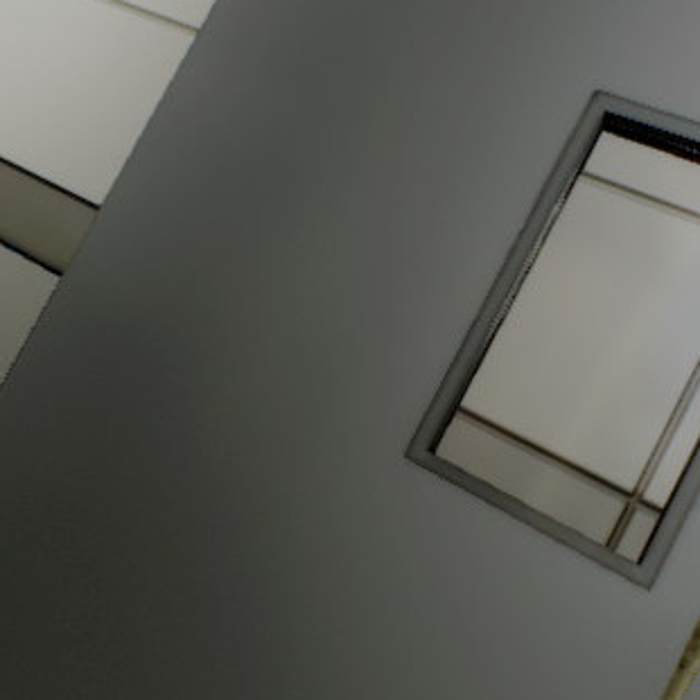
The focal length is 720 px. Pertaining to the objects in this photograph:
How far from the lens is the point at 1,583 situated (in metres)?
1.44

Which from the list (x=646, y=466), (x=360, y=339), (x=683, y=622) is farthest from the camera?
(x=360, y=339)

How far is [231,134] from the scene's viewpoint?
1509 millimetres

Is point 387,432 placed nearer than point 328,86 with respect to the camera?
Yes

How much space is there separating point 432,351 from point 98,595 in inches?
30.7

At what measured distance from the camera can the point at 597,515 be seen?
121 centimetres

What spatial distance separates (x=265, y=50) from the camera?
1528 millimetres

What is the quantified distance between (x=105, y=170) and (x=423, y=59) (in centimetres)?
77

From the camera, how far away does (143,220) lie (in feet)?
5.02

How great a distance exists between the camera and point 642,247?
1.29m

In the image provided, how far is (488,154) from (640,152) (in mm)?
282

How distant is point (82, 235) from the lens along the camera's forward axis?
1605 mm

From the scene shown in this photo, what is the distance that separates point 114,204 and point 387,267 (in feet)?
2.06

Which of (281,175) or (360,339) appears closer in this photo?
(360,339)

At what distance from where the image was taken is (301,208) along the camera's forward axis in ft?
4.67

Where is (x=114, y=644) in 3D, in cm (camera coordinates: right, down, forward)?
(-43, 55, 134)

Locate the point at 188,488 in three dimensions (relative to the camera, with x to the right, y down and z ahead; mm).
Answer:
(-300, 262, 1367)

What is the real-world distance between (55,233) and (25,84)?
46cm

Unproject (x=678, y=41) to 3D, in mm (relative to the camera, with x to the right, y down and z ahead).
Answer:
(585, -545, 1271)

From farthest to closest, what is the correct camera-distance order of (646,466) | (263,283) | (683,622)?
(263,283) > (646,466) > (683,622)

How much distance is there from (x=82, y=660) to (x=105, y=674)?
54 millimetres

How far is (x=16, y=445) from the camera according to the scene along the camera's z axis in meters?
1.50

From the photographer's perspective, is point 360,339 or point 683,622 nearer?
point 683,622
